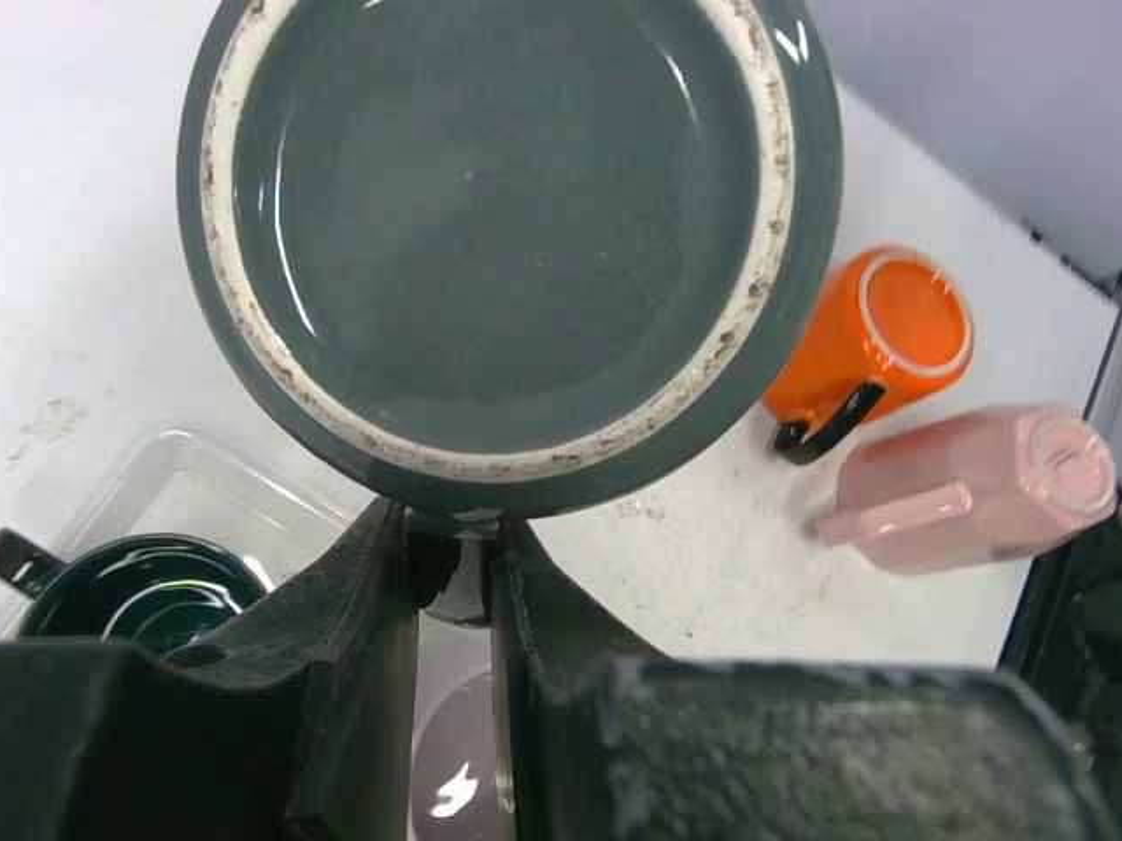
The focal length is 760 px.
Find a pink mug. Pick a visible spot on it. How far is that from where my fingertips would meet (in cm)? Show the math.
Where the fingertips would meet: at (451, 516), depth ≈ 14.9 cm
Pink mug: at (986, 486), depth ≈ 36.0 cm
Forward = object depth − fingertip depth = 36.0 − 14.9 = 21.1 cm
Right of the fingertips ≈ 24.8 cm
Down from the fingertips ≈ 1.0 cm
Total distance = √(forward² + right² + down²) = √(21.1² + 24.8² + 1.0²) = 32.6 cm
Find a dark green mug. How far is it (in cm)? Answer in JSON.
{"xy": [155, 587], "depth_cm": 28.7}
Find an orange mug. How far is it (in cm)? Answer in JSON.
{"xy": [882, 351], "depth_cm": 37.7}
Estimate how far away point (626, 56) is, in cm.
8.7
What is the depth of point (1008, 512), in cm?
35.6
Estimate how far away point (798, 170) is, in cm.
8.3
